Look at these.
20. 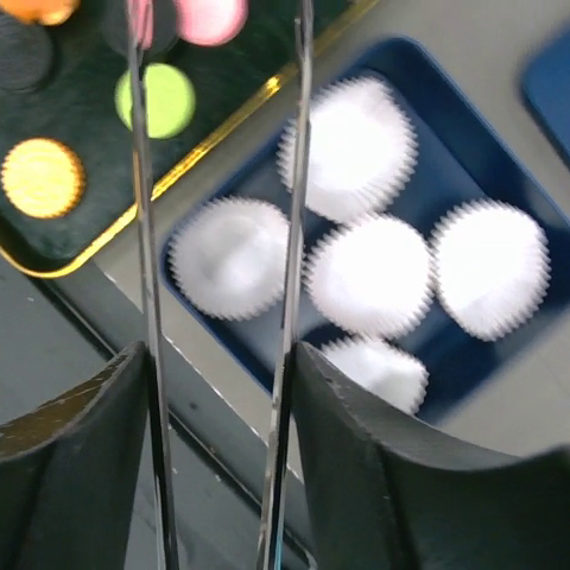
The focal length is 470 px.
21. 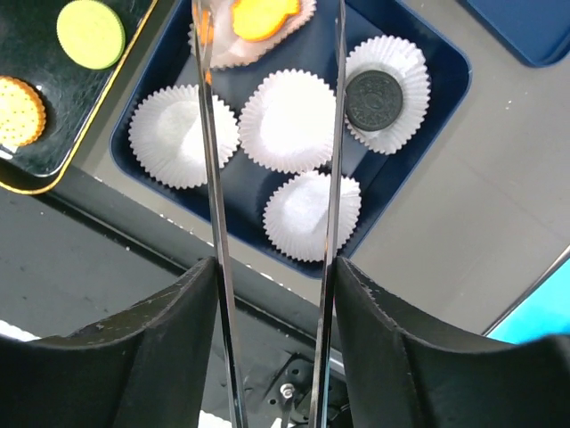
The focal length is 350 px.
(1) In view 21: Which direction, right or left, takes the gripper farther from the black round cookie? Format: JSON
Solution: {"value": "left"}
